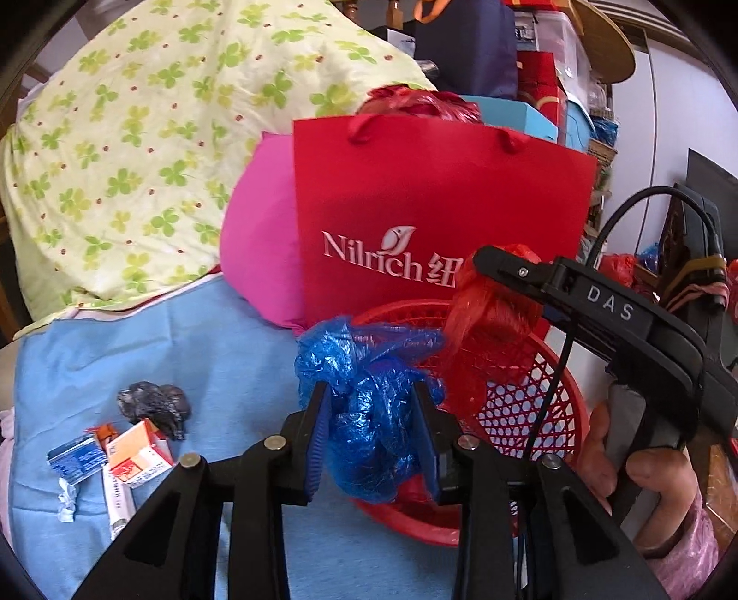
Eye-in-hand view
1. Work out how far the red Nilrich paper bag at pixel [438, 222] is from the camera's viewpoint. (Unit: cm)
25.3cm
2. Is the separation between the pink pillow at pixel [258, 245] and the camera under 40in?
yes
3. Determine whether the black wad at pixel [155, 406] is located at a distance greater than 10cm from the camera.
yes
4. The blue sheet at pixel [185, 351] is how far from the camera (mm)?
417mm
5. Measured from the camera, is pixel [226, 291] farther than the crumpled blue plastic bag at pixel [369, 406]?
yes
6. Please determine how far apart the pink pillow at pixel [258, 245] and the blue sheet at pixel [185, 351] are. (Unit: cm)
22.6cm
